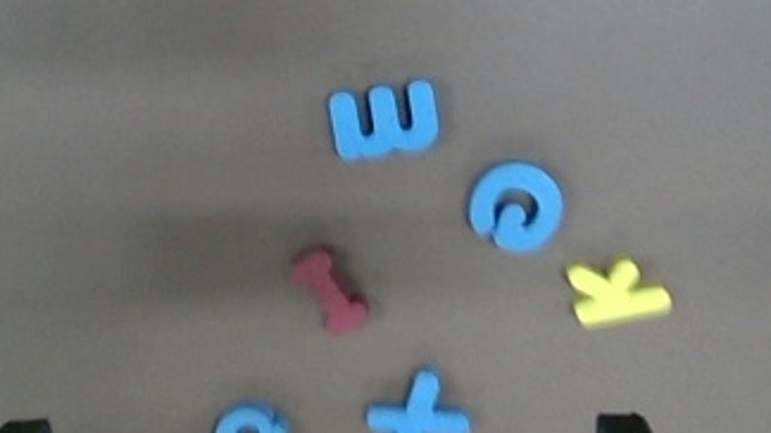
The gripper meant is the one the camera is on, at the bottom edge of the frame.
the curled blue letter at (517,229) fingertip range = 0.17 metres
